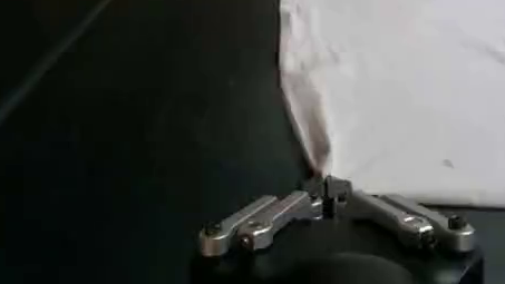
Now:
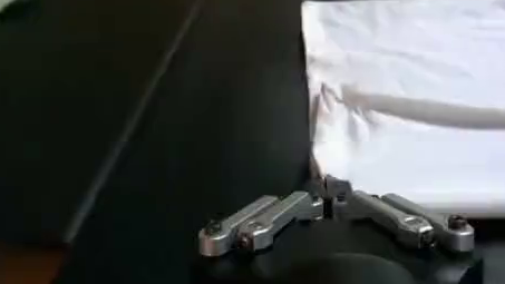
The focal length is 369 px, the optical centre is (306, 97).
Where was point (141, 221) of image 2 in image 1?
[13, 207]
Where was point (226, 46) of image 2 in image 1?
[172, 9]
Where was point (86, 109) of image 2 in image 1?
out of view
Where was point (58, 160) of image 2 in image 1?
out of view
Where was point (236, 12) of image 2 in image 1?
out of view
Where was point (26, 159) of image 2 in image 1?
out of view
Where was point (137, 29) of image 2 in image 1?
out of view
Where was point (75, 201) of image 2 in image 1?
out of view
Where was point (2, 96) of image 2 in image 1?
out of view
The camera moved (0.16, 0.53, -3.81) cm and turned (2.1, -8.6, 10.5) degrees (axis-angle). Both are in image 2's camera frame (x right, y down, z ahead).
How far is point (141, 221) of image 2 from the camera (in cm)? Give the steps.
Match in image 1: (13, 207)
Lens distortion: small
Corrected for the turn = (13, 207) rotated by (-2.1, 8.6, -10.5) degrees = (114, 254)
Parallax in y = 254 - 221 = 33 px
Pixels from centre = 254 - 97 = 157 px
Depth = (focal length * move down - pixels from centre * move ahead) / parallax = (369 * 0.53 - 157 * (-3.81)) / 33 = (195.57 - (-598.17)) / 33 = 793.74 / 33 = 24.1 cm
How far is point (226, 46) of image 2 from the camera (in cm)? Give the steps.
Match in image 1: (172, 9)
Lens distortion: small
Corrected for the turn = (172, 9) rotated by (-2.1, 8.6, -10.5) degrees = (221, 46)
Parallax in x = 221 - 226 = -5 px, too small to triangulate
Depth: about 42.5 cm
